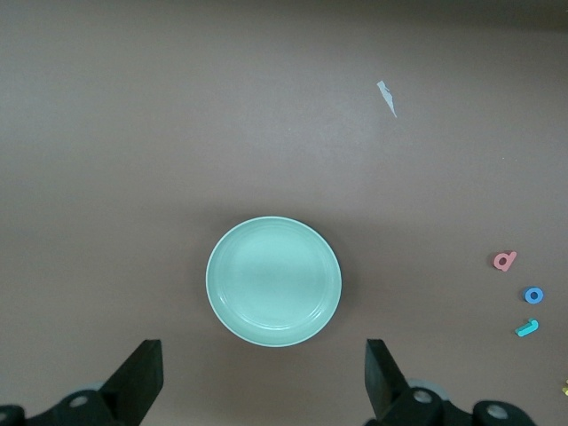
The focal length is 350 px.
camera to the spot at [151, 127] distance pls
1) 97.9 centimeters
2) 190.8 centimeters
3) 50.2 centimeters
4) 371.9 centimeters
3) 50.2 centimeters

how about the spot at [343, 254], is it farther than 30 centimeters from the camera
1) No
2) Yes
2) Yes

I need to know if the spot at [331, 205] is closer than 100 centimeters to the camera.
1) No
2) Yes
2) Yes

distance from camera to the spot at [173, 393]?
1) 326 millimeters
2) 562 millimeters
2) 562 millimeters

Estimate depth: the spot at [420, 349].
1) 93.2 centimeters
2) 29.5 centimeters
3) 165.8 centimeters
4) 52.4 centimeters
4) 52.4 centimeters

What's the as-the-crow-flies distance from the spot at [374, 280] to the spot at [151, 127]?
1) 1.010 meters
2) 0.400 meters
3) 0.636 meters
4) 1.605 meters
2) 0.400 meters

